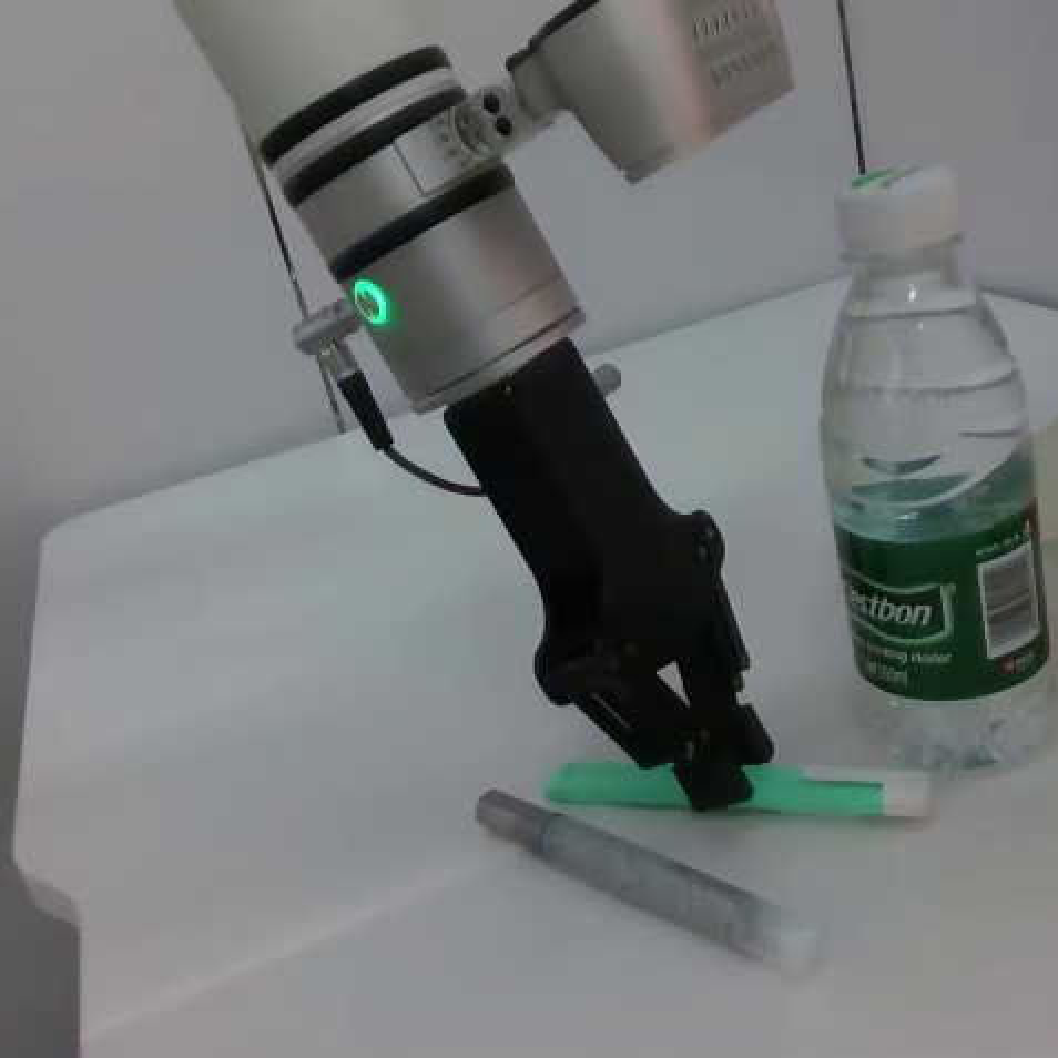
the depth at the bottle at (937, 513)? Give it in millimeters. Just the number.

371

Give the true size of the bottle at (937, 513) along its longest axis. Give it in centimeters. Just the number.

17.5

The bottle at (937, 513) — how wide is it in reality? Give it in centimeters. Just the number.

5.7

